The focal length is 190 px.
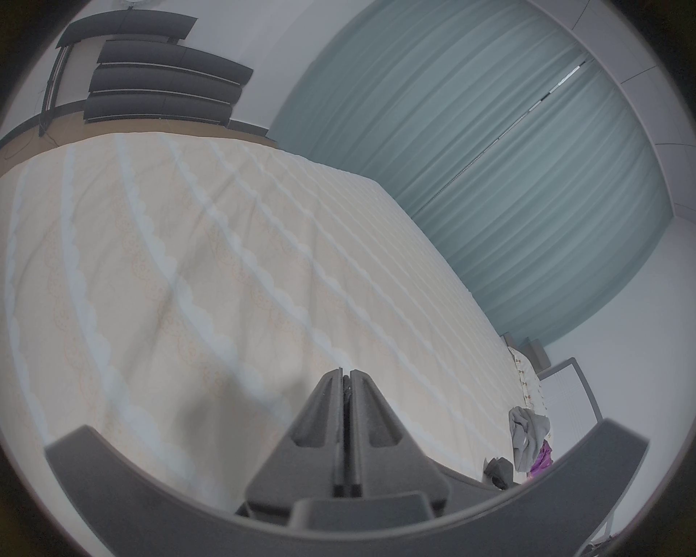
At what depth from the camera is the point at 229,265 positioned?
0.527 ft

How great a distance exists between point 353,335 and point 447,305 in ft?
1.42

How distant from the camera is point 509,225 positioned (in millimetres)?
1036

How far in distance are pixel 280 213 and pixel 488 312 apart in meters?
1.69

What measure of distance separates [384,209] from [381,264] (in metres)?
0.42

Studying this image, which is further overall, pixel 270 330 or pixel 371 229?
pixel 371 229

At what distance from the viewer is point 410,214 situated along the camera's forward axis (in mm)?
1304

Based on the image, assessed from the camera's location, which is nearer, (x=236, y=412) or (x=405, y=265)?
(x=236, y=412)

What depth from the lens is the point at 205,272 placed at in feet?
0.46

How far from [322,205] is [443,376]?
395mm

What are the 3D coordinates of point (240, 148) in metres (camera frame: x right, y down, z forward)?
(-0.208, -0.255, 0.290)

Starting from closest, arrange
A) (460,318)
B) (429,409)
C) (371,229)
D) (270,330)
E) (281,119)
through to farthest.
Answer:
(270,330), (429,409), (371,229), (460,318), (281,119)

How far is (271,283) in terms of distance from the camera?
181 millimetres

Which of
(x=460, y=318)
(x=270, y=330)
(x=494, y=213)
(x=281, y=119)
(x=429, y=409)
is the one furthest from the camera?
(x=281, y=119)

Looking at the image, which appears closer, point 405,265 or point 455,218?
point 405,265

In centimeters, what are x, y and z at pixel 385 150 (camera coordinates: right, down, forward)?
(28.9, -95.3, 121.7)

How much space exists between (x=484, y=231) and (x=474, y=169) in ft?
1.44

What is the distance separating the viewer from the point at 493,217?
3.509 feet

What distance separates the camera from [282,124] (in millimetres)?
1495

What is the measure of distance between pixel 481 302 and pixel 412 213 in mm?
911

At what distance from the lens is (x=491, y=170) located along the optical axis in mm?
960

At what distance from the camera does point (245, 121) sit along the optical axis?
1.31 m

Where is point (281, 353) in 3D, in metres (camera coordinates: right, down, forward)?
(-0.055, 0.063, 0.146)
